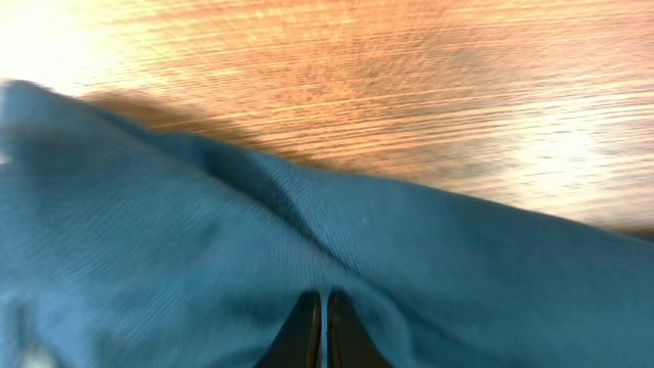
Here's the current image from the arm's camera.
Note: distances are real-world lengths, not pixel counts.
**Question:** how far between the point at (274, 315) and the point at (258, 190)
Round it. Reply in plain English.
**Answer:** The vector from the point at (274, 315) to the point at (258, 190) has a length of 0.04 m.

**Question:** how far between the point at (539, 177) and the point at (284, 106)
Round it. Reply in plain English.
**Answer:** The vector from the point at (539, 177) to the point at (284, 106) has a length of 0.10 m.

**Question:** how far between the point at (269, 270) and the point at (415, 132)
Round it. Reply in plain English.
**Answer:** The vector from the point at (269, 270) to the point at (415, 132) has a length of 0.07 m.

